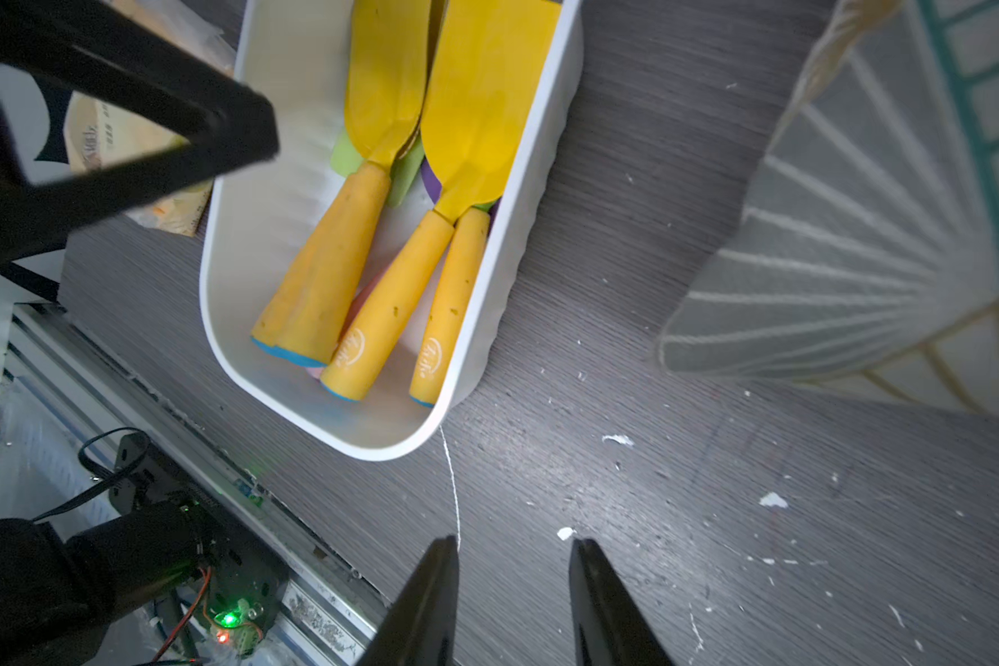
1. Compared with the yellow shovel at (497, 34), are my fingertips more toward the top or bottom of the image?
Bottom.
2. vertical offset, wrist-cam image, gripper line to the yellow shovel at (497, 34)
Up 12.9 cm.
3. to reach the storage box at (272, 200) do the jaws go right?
No.
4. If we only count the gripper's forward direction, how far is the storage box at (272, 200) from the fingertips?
16.9 cm.
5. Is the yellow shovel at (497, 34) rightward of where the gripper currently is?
No.
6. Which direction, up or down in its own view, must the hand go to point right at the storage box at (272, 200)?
Up.
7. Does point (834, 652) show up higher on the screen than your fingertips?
No.
